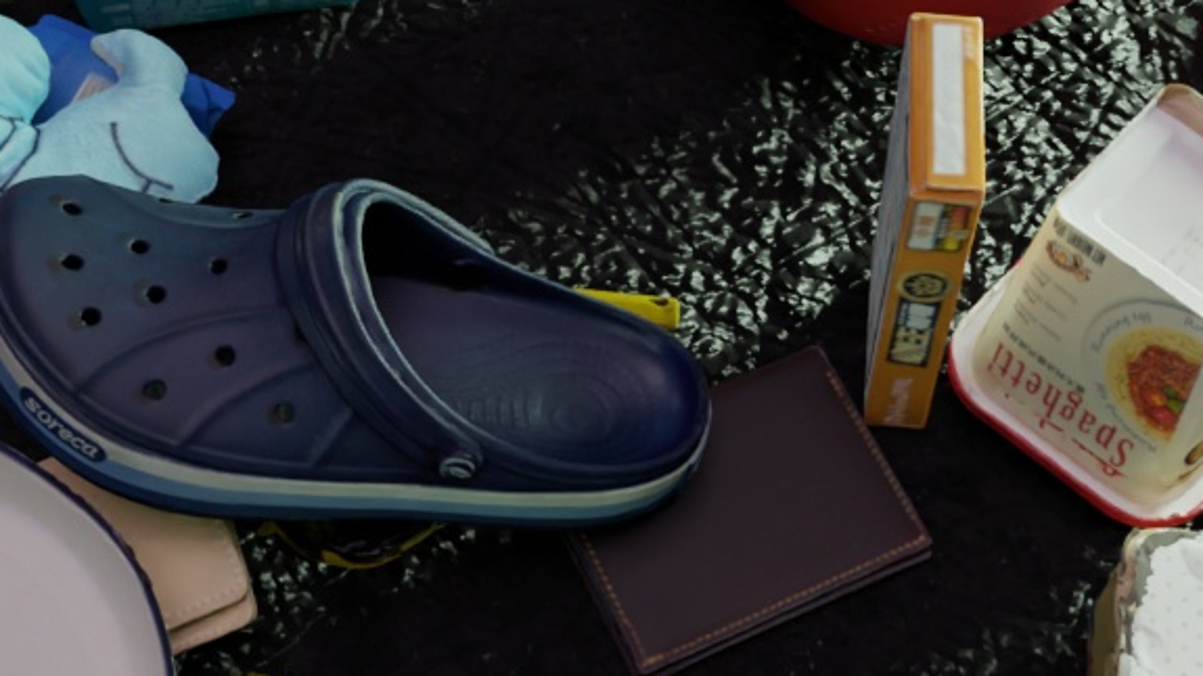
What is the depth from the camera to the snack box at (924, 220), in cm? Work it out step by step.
Opposite edges: (958, 17), (898, 429)
Actual span parallel to the image plane ≈ 14.8 cm
Apparent span = √((958 - 898)² + (429 - 17)²) = 416 px
Focal length ≈ 1920 px
Distance from the camera = focal length × actual span / apparent span = 1920 × 14.8 / 416 = 68.3 cm
